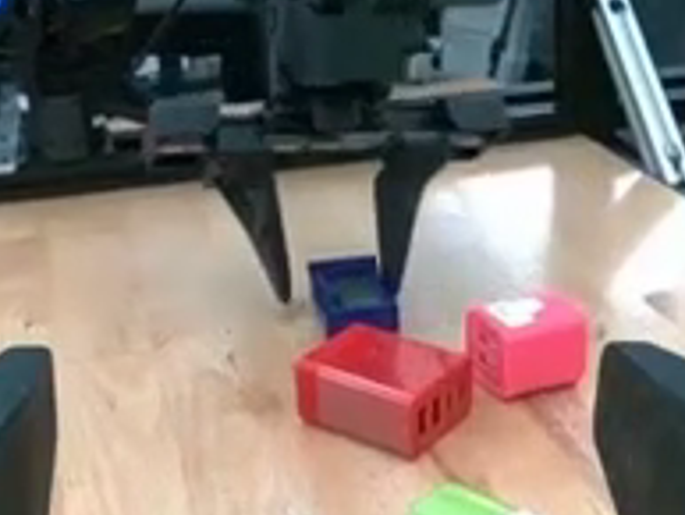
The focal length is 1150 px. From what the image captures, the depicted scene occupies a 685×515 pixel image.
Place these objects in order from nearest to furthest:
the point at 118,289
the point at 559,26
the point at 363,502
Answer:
1. the point at 363,502
2. the point at 118,289
3. the point at 559,26

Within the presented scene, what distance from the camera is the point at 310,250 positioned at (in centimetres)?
64.1

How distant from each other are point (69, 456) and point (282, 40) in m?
0.222

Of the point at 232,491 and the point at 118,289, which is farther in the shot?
the point at 118,289

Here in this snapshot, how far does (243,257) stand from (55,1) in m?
0.203

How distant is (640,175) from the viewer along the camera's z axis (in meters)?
0.734

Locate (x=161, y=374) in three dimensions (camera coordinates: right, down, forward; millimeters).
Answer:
(-82, 52, 512)

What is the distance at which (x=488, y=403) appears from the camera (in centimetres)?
48.3

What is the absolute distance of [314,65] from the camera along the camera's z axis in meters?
0.535

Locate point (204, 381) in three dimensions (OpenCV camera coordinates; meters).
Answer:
(-0.062, 0.054, 0.508)

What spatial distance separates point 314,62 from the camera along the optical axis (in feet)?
1.753

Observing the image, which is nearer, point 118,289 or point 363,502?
point 363,502

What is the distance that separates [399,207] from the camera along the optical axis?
57.7cm

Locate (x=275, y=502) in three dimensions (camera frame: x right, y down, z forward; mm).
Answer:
(-25, 88, 422)

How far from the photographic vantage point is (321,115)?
56.4cm

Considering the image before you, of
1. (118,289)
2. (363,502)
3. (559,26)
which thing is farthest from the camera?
(559,26)

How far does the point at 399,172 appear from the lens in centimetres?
57.5

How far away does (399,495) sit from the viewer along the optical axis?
0.426m

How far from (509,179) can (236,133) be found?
0.249 meters

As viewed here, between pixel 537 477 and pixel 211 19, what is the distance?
65.9 cm

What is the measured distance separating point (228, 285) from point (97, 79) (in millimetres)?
228

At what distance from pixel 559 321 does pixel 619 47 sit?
33.8cm
